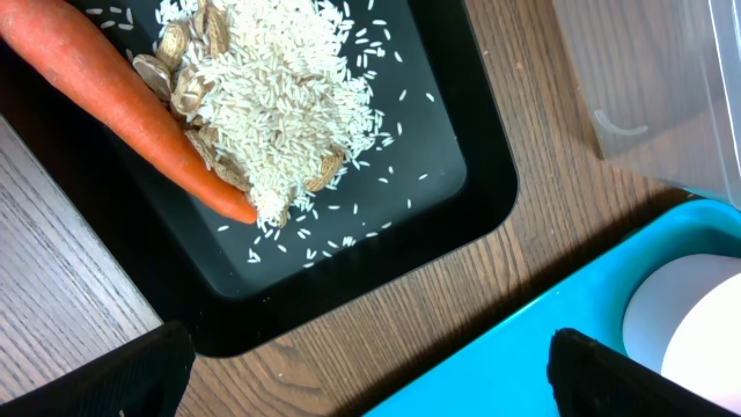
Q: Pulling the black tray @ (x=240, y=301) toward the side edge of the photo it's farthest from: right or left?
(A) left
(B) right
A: B
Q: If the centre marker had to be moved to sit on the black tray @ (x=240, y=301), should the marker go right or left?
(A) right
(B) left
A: B
